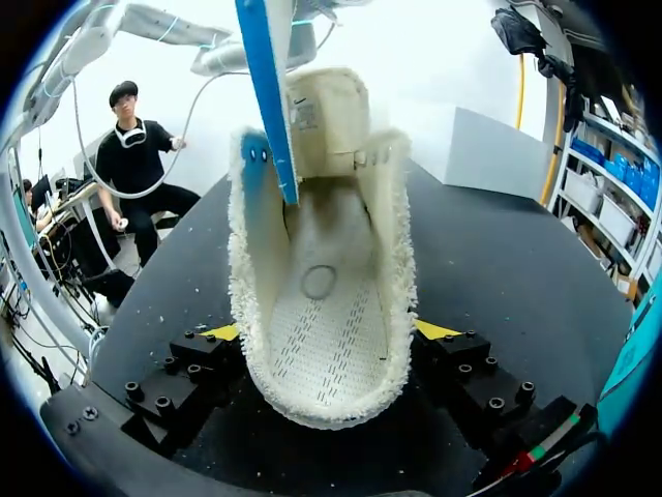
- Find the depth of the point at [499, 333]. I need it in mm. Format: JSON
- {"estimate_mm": 109}
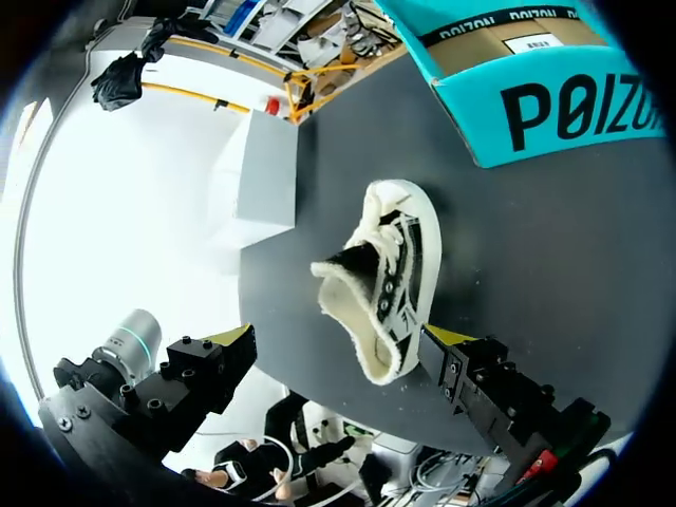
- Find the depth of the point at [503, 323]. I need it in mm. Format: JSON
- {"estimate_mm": 187}
